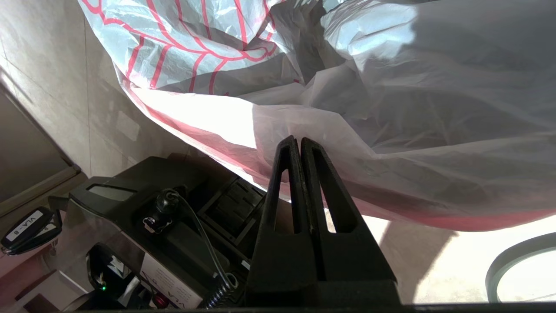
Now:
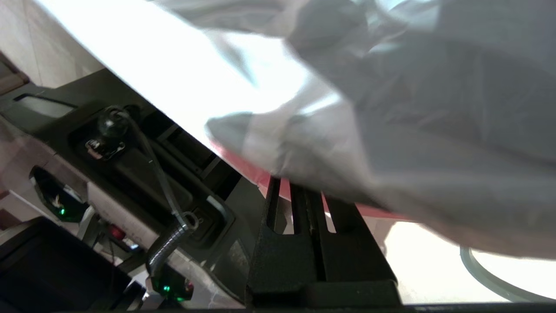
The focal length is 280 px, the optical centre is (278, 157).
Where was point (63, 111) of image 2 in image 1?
[126, 195]
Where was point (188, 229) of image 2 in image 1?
[230, 287]
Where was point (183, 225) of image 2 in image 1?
[226, 284]
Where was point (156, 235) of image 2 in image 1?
[200, 298]
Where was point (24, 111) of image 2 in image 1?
[96, 198]
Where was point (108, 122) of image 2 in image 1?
[165, 202]
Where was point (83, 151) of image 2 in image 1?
[141, 227]
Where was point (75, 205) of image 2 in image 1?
[116, 281]
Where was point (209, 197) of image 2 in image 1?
[243, 261]
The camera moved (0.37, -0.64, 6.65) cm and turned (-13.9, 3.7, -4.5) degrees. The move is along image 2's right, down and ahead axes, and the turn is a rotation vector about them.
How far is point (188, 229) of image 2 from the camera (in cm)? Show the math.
Same point in image 1: (230, 287)
Lens distortion: small
With the camera's turn undone = (230, 287) rotated by (13.9, -3.7, 4.5) degrees = (209, 208)
Shift in x = 209 - 188 = 21 px
Pixels from centre = 209 - 278 = -69 px
Depth = (focal length * move right - pixels from centre * move ahead) / shift = (280 * 0.37 - (-69) * 6.65) / 21 = (103.6 - (-458.85)) / 21 = 562.45 / 21 = 26.8 cm
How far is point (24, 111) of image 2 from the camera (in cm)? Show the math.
Same point in image 1: (96, 198)
Lens distortion: small
With the camera's turn undone = (96, 198) rotated by (13.9, -3.7, 4.5) degrees = (69, 114)
Shift in x = 69 - 24 = 45 px
Pixels from centre = 69 - 278 = -209 px
Depth = (focal length * move right - pixels from centre * move ahead) / shift = (280 * 0.37 - (-209) * 6.65) / 45 = (103.6 - (-1389.85)) / 45 = 1493.45 / 45 = 33.2 cm
